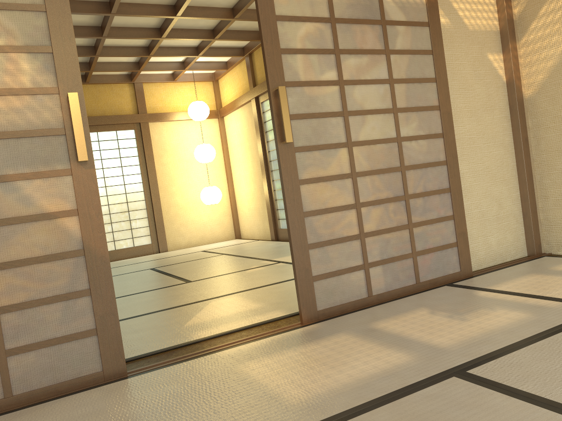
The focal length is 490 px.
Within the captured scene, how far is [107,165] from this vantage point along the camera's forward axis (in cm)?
797

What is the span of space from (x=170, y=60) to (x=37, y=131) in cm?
598

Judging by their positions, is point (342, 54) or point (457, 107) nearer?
point (342, 54)

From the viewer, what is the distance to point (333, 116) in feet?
9.15

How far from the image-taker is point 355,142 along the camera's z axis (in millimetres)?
2855

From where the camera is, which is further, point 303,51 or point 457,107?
point 457,107

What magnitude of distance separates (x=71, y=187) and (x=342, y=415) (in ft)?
4.86

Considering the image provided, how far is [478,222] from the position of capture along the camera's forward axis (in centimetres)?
345

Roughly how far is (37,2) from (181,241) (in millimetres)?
6554

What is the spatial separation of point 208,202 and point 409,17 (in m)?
5.48

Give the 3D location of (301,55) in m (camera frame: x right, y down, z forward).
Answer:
(0.11, -0.86, 2.71)

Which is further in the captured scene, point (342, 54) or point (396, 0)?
point (396, 0)

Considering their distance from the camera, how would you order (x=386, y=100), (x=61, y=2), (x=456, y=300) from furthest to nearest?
(x=386, y=100)
(x=456, y=300)
(x=61, y=2)

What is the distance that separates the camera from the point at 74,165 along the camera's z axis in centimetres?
215

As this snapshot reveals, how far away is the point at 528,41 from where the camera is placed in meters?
3.53

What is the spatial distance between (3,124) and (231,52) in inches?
228

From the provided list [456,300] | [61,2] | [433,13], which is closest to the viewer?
[61,2]

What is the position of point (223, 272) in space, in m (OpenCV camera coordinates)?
(-0.58, 0.63, 4.95)

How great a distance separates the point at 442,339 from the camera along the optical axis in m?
2.11

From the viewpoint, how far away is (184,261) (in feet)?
21.0

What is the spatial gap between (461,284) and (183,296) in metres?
2.15

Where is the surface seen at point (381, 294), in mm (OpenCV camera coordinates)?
(600, 499, 2899)

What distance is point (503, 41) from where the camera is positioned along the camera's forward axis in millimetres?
3594
